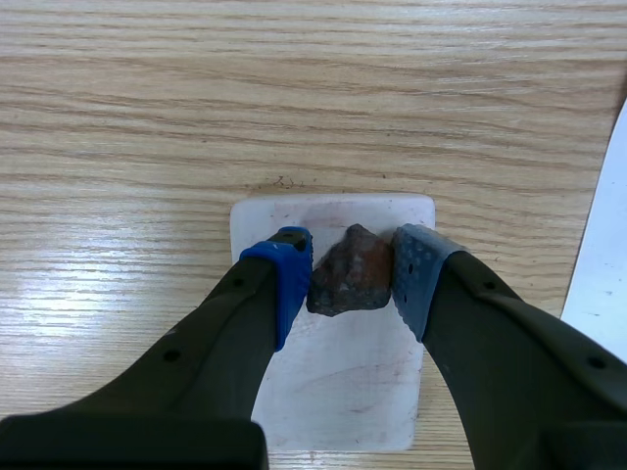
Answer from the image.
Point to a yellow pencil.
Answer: I'd need a view that shows the yellow pencil, and this one doesn't.
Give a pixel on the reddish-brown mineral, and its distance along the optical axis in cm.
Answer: x=350, y=270, 12.8 centimeters
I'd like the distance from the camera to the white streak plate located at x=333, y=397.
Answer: 13.8 centimeters
